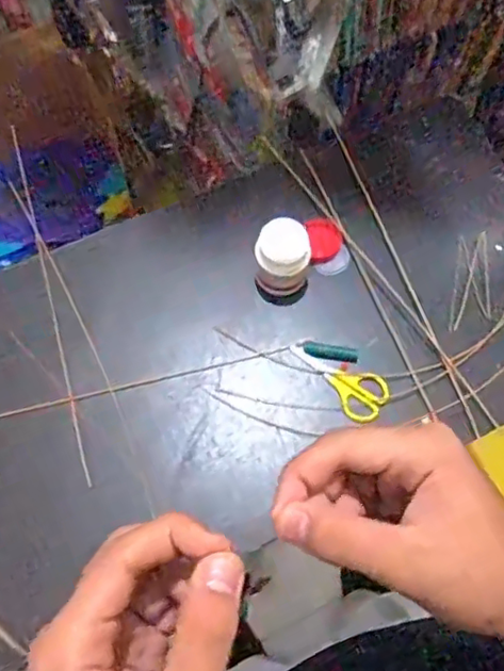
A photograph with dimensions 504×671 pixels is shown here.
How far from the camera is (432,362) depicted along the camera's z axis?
70.0 centimetres

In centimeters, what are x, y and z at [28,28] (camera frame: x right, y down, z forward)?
(-51.7, -70.9, 152.7)

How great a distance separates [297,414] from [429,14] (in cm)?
59.2

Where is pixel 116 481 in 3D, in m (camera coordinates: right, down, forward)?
(-0.140, 0.151, 0.669)

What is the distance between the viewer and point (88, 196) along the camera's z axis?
1414mm

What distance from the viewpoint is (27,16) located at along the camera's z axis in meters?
1.512

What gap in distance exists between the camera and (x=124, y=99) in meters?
1.497

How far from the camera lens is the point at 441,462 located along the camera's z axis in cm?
28.5

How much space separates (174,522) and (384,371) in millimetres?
474

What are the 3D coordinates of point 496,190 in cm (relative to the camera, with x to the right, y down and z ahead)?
(29.3, -17.4, 78.0)

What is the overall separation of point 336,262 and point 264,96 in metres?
0.304

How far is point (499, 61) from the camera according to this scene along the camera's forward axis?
3.308ft

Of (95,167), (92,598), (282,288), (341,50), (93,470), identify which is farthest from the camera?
(95,167)

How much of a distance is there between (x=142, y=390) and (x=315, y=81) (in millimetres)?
459

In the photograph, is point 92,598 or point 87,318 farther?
point 87,318

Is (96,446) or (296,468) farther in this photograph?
(96,446)

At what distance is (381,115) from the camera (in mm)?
923

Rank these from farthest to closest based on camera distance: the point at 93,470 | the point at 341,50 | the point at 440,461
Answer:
1. the point at 341,50
2. the point at 93,470
3. the point at 440,461

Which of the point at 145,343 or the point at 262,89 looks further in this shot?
the point at 262,89

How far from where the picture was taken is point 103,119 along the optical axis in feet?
5.097

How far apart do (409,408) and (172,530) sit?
1.555 ft

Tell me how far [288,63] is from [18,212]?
774mm

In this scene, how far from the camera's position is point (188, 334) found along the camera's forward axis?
0.725m
